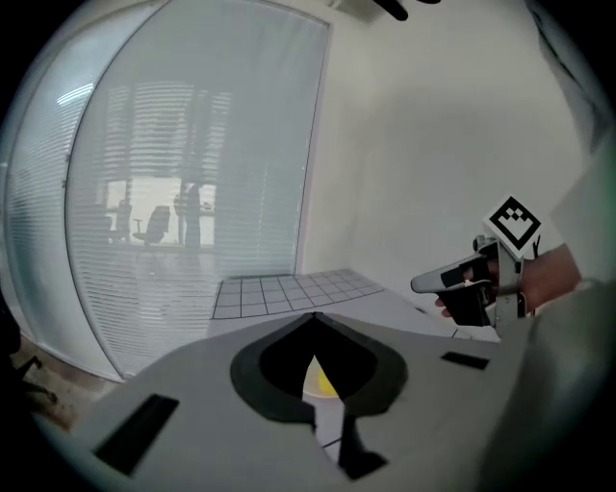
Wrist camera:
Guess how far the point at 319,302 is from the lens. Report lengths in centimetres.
42.1 centimetres
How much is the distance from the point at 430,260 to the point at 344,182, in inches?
18.2 inches
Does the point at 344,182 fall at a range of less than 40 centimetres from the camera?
nope
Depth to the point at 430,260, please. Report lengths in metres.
0.387 metres
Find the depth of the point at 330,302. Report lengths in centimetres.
42.5 centimetres
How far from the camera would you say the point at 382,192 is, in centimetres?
56.3 centimetres
